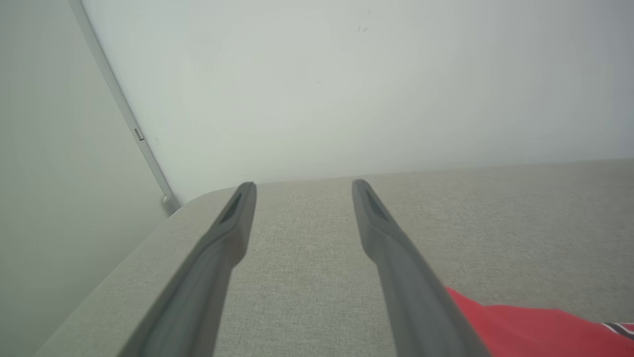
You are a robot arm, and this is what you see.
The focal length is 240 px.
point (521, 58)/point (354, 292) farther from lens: point (521, 58)
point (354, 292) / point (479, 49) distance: 53cm
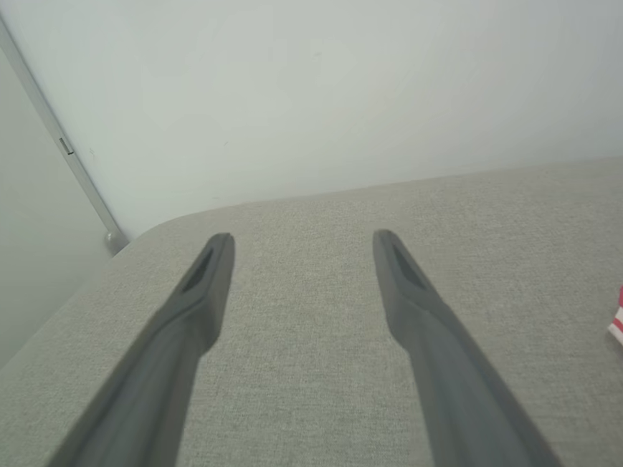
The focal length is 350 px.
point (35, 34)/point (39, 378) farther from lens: point (35, 34)
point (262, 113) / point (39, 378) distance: 50cm
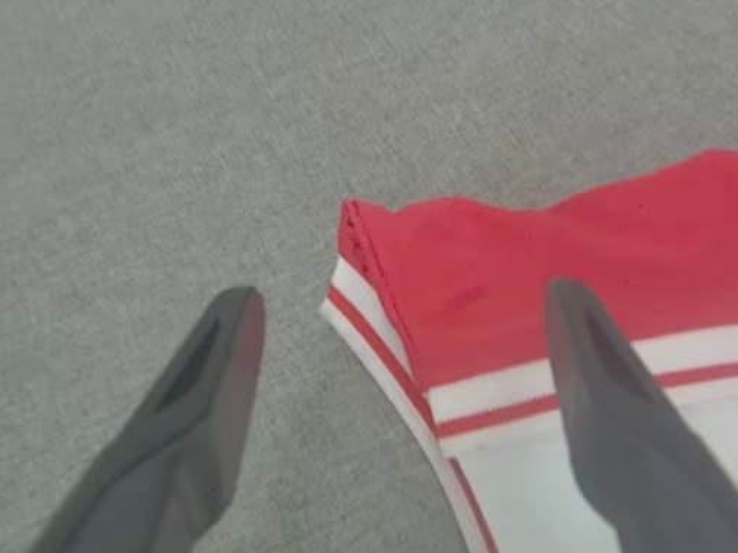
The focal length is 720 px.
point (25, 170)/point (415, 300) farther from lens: point (25, 170)
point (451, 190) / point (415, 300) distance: 5cm
